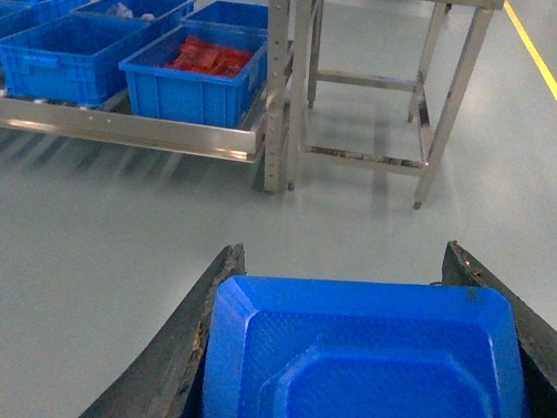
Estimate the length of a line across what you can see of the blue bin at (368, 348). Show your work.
Real size ~ 4.5 cm
Edge pixels: (206, 348), (519, 348)
Apparent size = 519 - 206 = 313 px
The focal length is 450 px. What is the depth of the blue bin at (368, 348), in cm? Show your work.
Depth = focal length * real size / apparent size = 450 * 4.5 / 313 = 6.5 cm
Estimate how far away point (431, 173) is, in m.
1.50
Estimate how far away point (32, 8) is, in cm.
170.3
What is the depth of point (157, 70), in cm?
123.2
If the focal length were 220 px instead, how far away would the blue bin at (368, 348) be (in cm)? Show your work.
Depth = focal length * real size / apparent size = 220 * 4.5 / 313 = 3.2 cm
